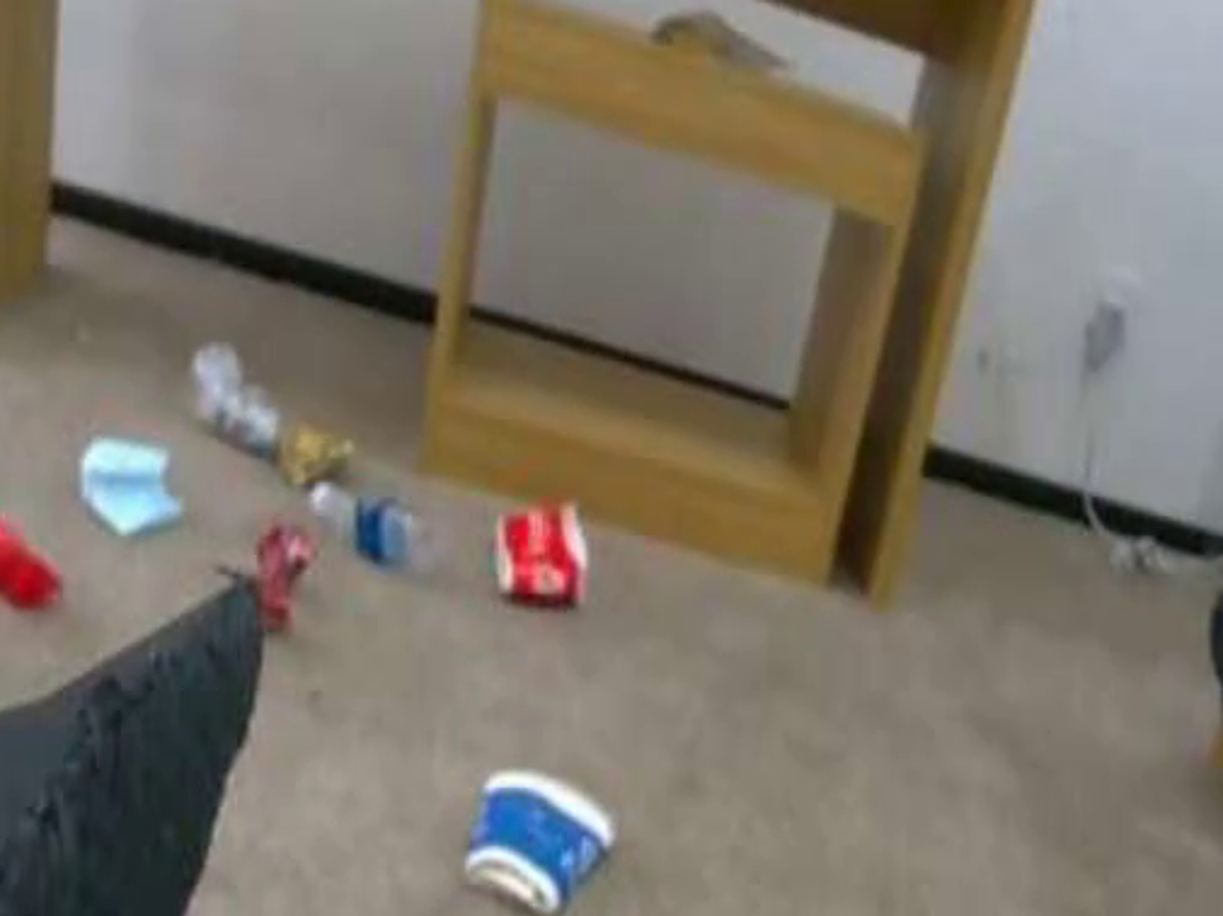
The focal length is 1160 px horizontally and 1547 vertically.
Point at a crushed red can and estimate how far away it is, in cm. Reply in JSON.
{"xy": [536, 544], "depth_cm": 138.2}
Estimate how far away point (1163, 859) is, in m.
1.281
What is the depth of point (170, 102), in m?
2.031
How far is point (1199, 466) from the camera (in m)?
2.283
